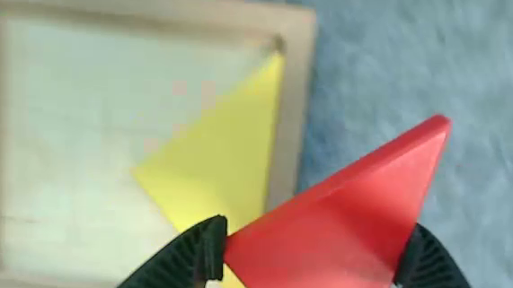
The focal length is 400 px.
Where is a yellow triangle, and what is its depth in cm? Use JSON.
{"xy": [209, 170], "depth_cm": 14.5}
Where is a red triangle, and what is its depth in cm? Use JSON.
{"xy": [317, 259], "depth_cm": 11.2}
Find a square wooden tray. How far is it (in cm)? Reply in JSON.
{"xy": [49, 36], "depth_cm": 14.6}
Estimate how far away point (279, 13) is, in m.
0.136
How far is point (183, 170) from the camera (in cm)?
14.5
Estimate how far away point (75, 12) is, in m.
0.139
